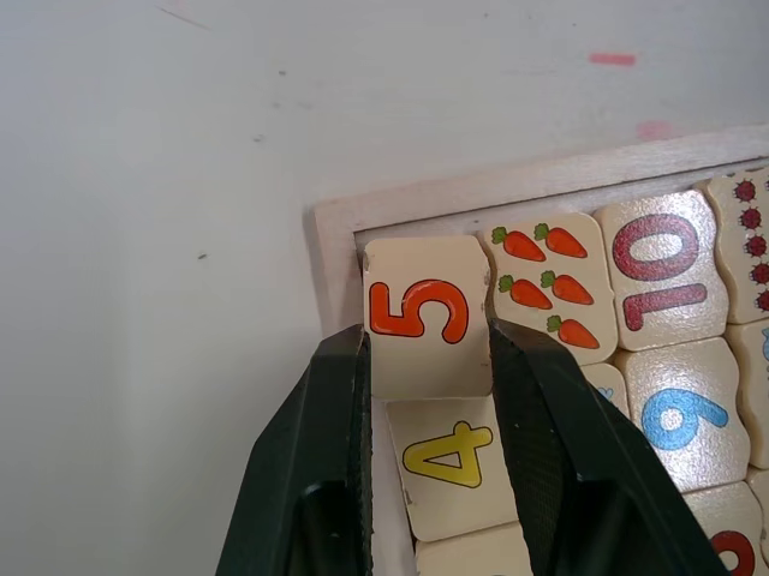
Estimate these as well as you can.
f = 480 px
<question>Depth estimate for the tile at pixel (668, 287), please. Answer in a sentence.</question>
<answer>The estimated depth of the tile at pixel (668, 287) from the camera is 11.0 cm.</answer>
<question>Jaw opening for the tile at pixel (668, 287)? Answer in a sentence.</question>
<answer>The true width of the tile at pixel (668, 287) is 2.5 cm.</answer>
